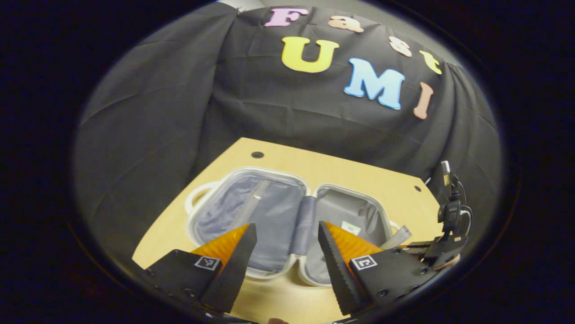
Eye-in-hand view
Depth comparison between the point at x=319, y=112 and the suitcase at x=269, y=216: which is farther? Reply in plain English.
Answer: From the camera's viewpoint, the farther of the point at x=319, y=112 and the suitcase at x=269, y=216 is the point at x=319, y=112.
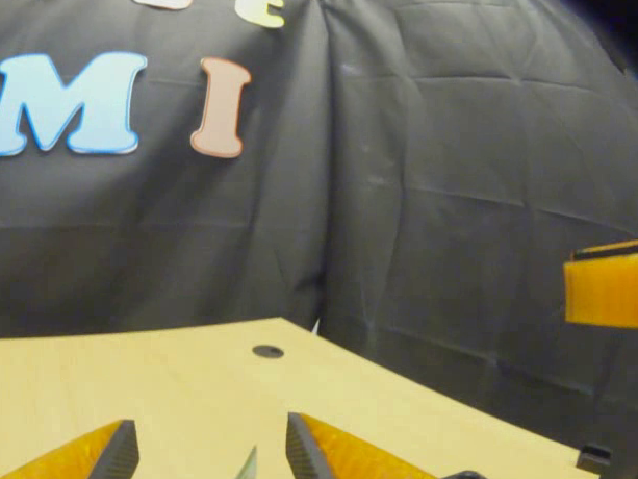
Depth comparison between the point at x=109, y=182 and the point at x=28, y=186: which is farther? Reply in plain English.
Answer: From the camera's viewpoint, the farther of the point at x=109, y=182 and the point at x=28, y=186 is the point at x=109, y=182.
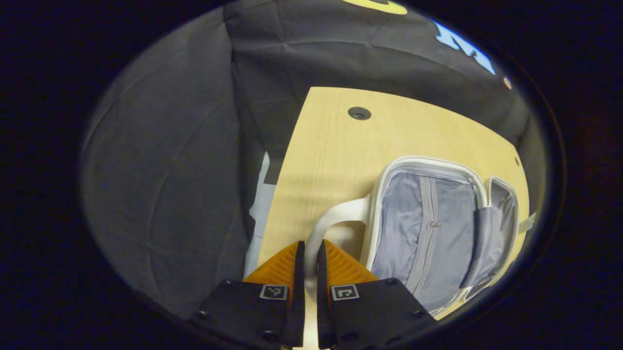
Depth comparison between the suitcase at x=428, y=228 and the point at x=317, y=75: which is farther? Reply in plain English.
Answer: From the camera's viewpoint, the farther of the suitcase at x=428, y=228 and the point at x=317, y=75 is the point at x=317, y=75.
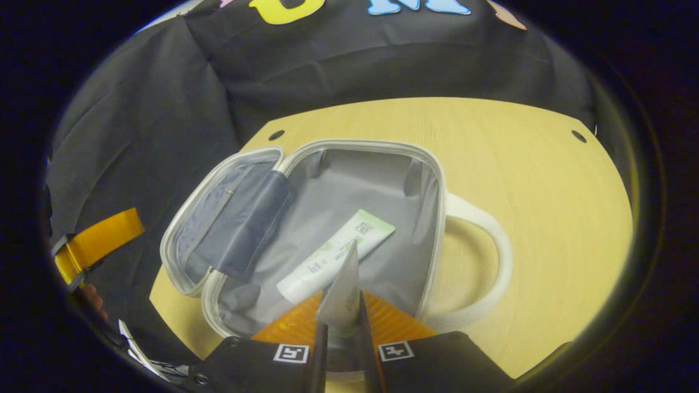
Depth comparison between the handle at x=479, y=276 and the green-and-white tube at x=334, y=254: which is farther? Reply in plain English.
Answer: From the camera's viewpoint, the farther of the handle at x=479, y=276 and the green-and-white tube at x=334, y=254 is the green-and-white tube.
